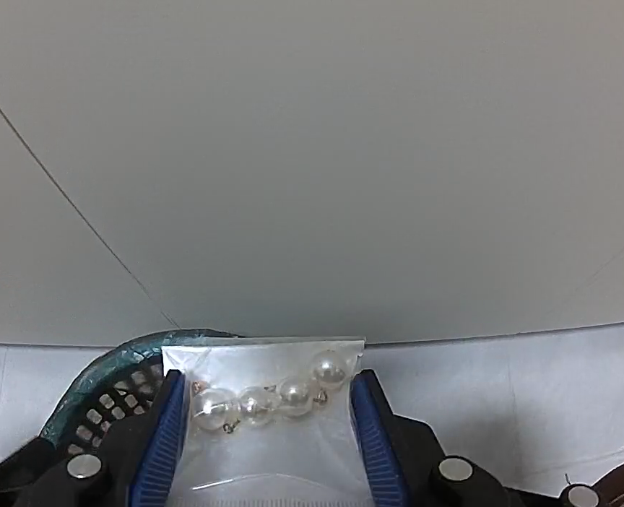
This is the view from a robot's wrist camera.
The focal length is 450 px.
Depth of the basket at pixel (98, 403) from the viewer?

13.8 in

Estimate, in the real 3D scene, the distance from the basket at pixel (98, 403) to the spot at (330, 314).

8.9 in

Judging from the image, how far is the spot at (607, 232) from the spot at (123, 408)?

17.3 in

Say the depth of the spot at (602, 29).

4.8 in

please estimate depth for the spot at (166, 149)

7.5 in

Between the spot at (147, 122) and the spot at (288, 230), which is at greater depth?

The spot at (288, 230)

